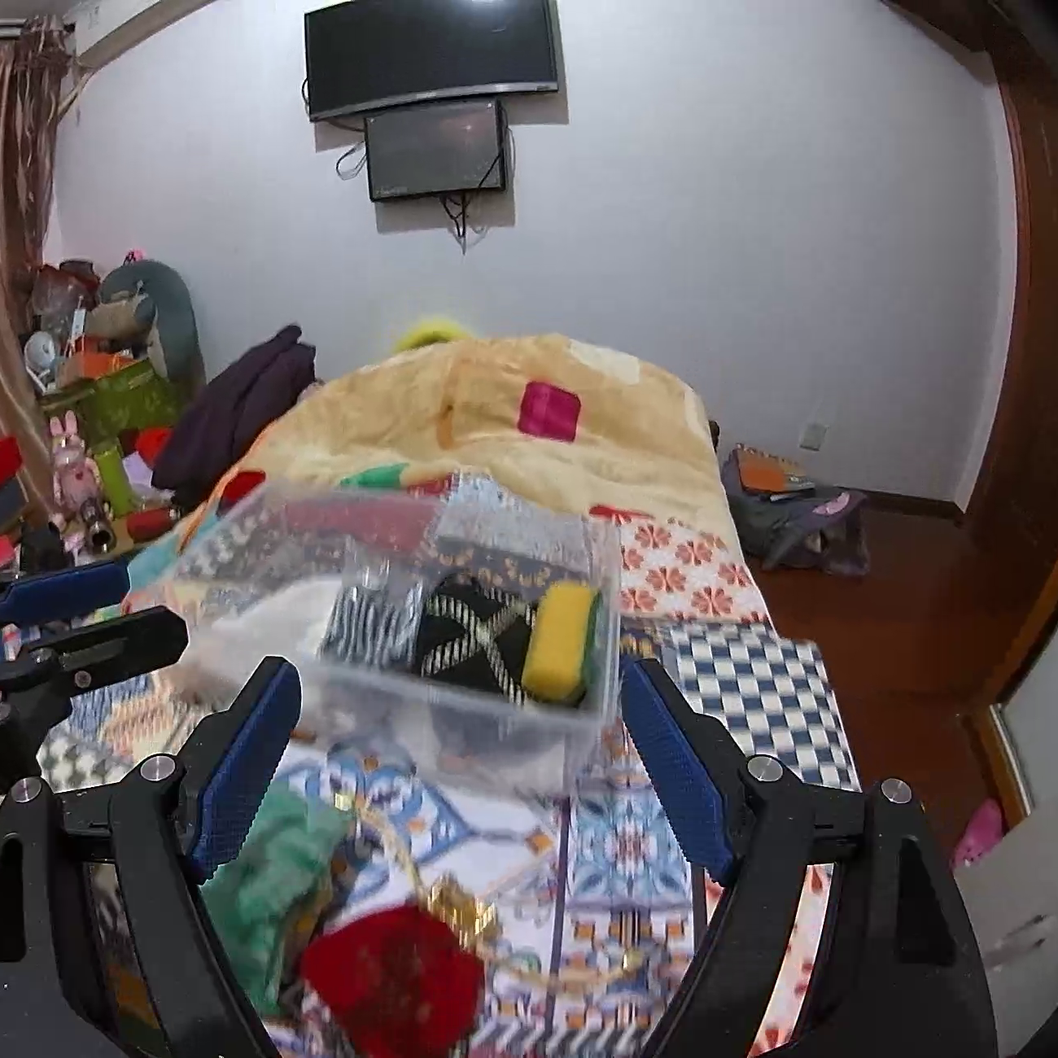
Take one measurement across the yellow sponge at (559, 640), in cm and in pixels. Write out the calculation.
Actual size ≈ 2.9 cm
Edge pixels: (532, 637), (587, 645)
Apparent size = sqrt((587 - 532)^2 + (645 - 637)^2) = 56 px
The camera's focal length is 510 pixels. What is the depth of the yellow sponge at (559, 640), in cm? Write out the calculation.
Depth = focal length * actual size / apparent size = 510 * 2.9 / 56 = 26.4 cm
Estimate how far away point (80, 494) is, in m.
0.946
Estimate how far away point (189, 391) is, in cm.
165.9
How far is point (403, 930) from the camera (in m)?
0.160
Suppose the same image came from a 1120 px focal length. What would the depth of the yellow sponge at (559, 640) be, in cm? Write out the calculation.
Depth = focal length * actual size / apparent size = 1120 * 2.9 / 56 = 58.0 cm
